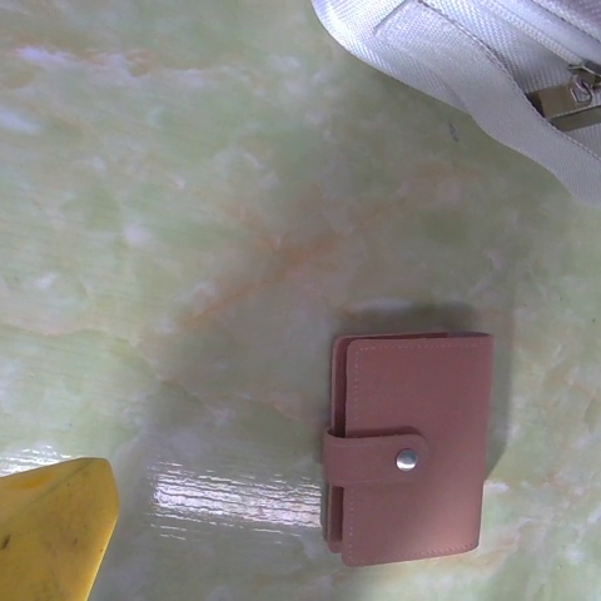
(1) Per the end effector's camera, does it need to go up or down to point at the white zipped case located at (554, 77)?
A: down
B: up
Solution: B: up
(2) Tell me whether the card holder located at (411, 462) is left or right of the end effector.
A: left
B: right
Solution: B: right
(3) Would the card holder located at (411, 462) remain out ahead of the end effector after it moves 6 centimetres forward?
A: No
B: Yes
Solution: B: Yes
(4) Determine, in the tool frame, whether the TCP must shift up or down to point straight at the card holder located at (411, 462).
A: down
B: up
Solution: A: down
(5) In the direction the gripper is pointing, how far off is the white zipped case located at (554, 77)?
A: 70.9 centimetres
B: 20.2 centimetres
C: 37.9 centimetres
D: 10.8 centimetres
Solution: D: 10.8 centimetres
